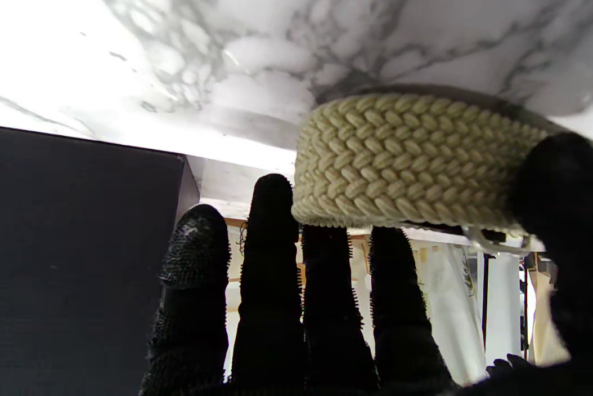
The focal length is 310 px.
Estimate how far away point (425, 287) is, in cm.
123.1
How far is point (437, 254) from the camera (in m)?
1.298
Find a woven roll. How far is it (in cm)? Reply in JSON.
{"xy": [412, 157], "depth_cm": 7.6}
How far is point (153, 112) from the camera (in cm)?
11.2
